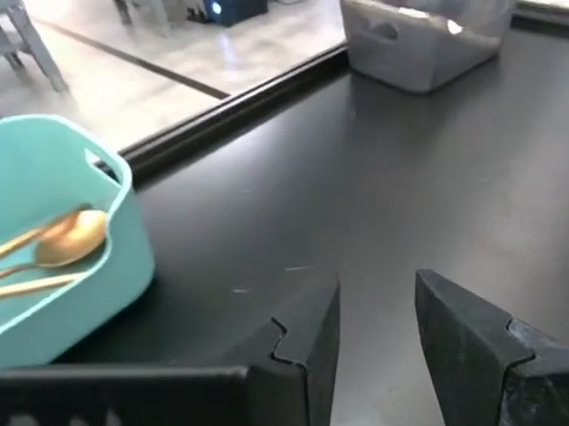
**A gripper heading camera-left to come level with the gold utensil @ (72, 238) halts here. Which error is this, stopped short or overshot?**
stopped short

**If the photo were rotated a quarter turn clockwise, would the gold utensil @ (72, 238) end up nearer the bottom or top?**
top

